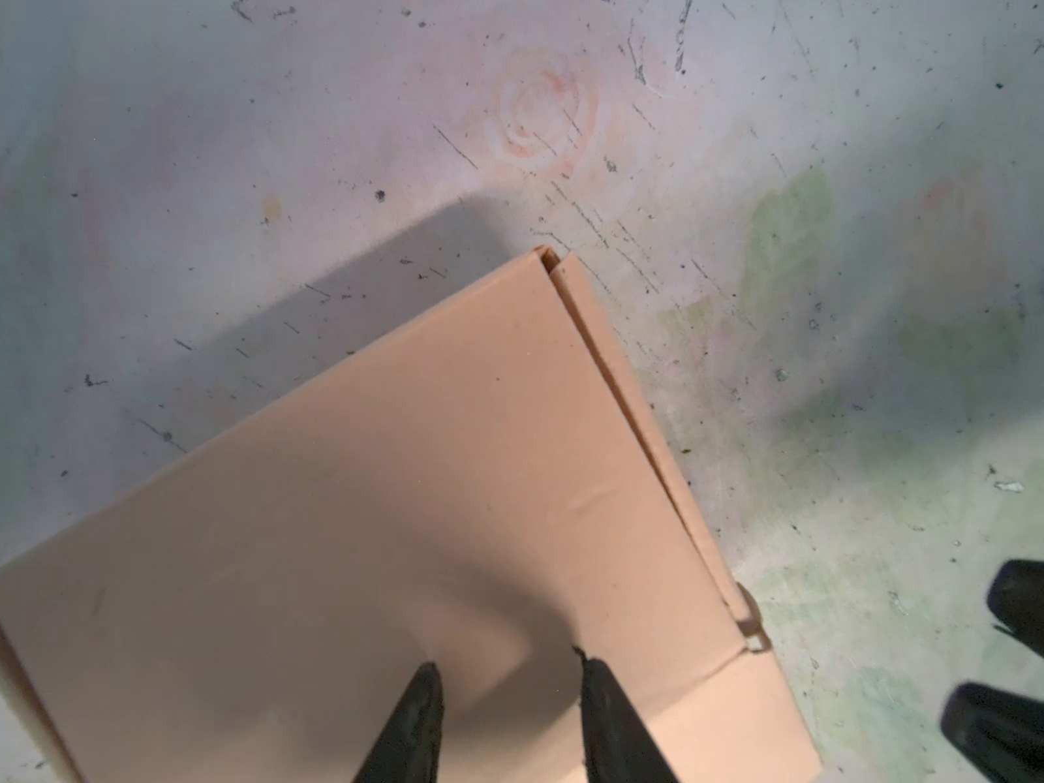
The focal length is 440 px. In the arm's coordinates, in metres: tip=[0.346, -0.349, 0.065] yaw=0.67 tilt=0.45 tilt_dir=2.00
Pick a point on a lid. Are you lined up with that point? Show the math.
Lid: at (376, 508)
Going straight down, the gripper lands at: (512, 662)
Error right in the image ~ -0.029 m
Error up in the image ~ 0.032 m
Image right, in the arm's axes = (cos(yaw), sin(yaw)) = (cos(0.67), sin(0.67)) = (0.784, 0.621)
Image up, in the arm's axes = (-sin(yaw), cos(yaw)) = (-0.621, 0.784)
Move = error right * image right + error up * image up = -0.029 * (0.784, 0.621) + 0.032 * (-0.621, 0.784) = (-0.043, 0.007) m
Goal = tip + move = (0.346, -0.349) + (-0.043, 0.007) = (0.303, -0.342) m
Length of the move = sqrt((-0.043)**2 + 0.007**2) = 0.044 m
Lined up (within 0.02 m)? 0.044 >= 0.02, so no
